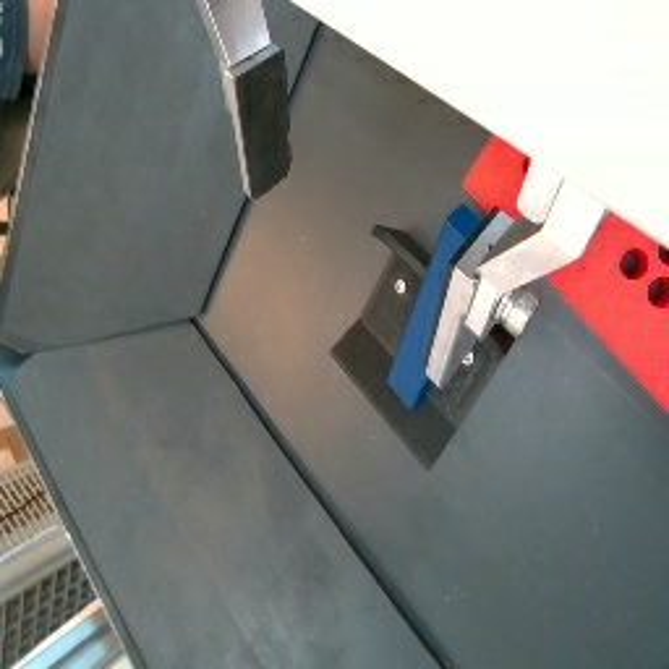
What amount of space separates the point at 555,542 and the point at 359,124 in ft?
1.077

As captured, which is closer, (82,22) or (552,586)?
(552,586)

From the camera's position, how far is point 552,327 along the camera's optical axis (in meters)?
0.325

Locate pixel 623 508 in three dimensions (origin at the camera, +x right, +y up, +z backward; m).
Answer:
(0.228, -0.101, -0.311)

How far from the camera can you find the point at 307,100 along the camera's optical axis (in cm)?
41.7

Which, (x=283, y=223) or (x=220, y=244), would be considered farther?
(x=220, y=244)

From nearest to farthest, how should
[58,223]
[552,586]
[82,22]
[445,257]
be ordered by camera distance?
[445,257] < [552,586] < [82,22] < [58,223]

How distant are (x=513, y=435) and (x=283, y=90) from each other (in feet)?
0.968

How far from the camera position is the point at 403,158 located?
1.226ft

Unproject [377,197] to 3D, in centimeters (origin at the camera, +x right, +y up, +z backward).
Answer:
(4.8, 9.8, -38.9)

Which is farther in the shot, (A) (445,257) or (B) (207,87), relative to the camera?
(B) (207,87)

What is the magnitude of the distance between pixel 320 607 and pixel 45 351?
15.78 inches

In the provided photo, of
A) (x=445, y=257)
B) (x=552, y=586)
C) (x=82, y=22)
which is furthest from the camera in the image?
(x=82, y=22)

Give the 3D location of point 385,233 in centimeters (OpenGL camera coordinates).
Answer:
(4.5, 5.8, -31.7)

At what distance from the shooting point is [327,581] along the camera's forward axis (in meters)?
0.410

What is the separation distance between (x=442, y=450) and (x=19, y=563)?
1.210m

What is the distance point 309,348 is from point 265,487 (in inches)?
4.85

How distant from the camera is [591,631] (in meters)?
0.328

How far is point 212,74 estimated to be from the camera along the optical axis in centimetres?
40.3

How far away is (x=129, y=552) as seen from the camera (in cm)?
41.6

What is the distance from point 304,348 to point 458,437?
17.2cm

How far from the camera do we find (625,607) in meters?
0.316

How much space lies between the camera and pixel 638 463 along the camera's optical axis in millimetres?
304
